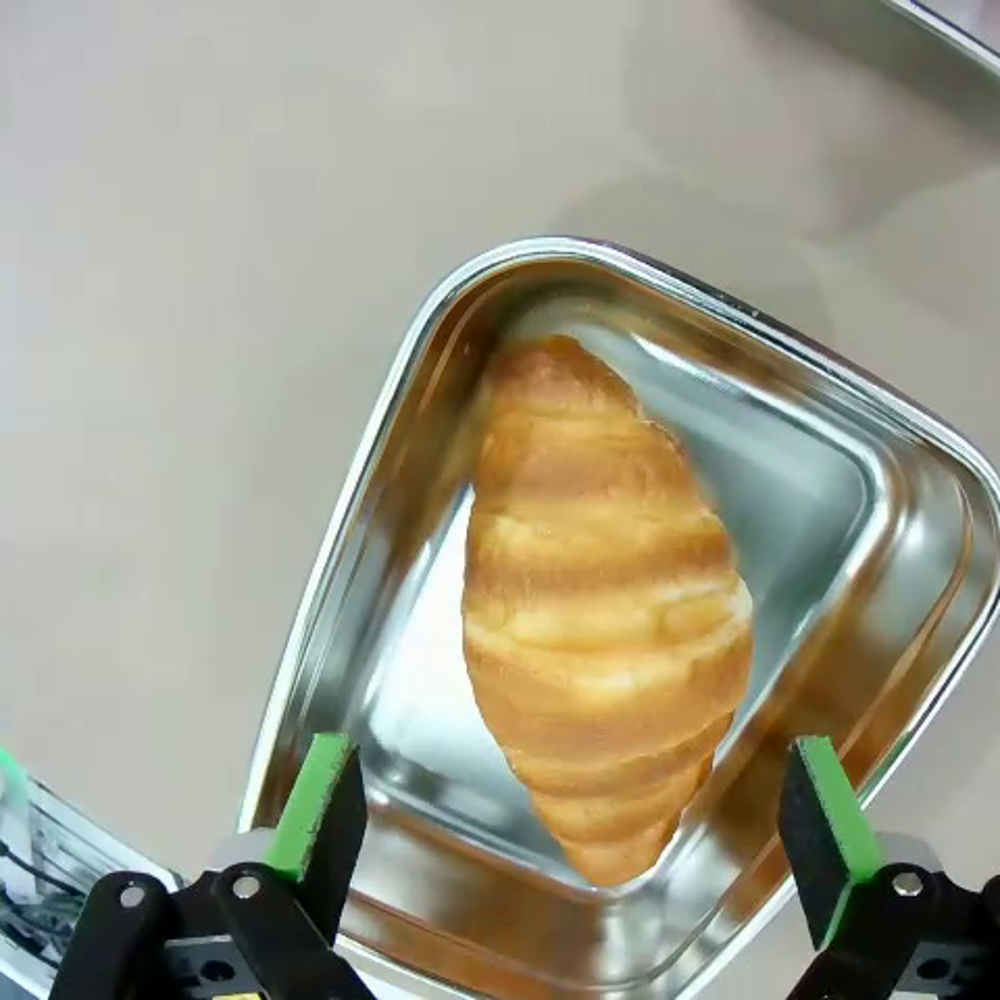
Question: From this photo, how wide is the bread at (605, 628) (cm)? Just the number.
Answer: 6.5

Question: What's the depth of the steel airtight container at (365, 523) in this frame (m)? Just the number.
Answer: 0.151

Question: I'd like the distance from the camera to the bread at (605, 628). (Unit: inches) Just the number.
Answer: 6.1

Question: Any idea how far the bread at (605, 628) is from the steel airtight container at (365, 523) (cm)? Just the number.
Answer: 5.4

